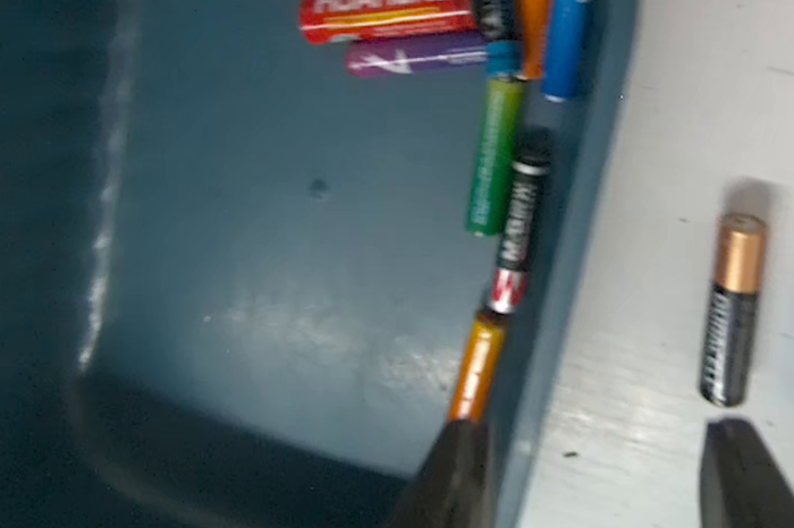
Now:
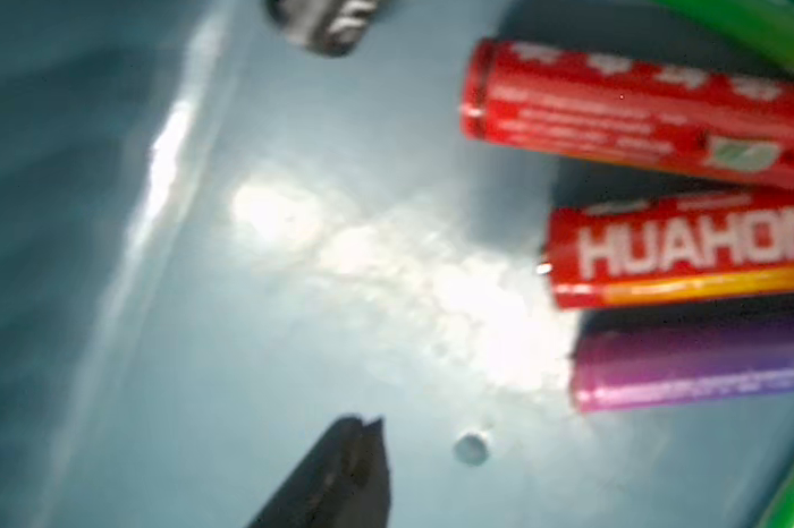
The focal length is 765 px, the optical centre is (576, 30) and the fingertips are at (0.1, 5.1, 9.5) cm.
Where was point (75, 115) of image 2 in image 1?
[81, 32]
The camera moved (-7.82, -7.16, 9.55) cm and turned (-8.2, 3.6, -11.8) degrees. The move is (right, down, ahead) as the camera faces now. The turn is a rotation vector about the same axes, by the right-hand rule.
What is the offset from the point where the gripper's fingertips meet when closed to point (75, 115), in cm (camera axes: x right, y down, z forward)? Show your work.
Match in image 1: (81, 32)
Lens distortion: small
Without the rotation = (81, 32) rotated by (8.2, -3.6, 11.8) degrees = (22, -194)
Shift in y = -194 - 115 = -309 px
Pixels from centre = -194 - 30 = -224 px
Depth = (focal length * move down - pixels from centre * move ahead) / shift = (765 * (-7.16) - (-224) * 9.55) / (-309) = (-5477.4 - (-2139.2)) / (-309) = -3338.2 / (-309) = 10.8 cm
Right of the camera = (x - centre x) * depth / focal length = (75 - 576) * 10.8 / 765 = -7.1 cm
Down from the camera = (y - centre y) * depth / focal length = (115 - 30) * 10.8 / 765 = 1.2 cm
From the fingertips = (right, down, depth) - fingertips = (-7.1, 1.2, 10.8) - (0.1, 5.1, 9.5) = (-7.2, -3.9, 1.3) cm
Between the fingers? no
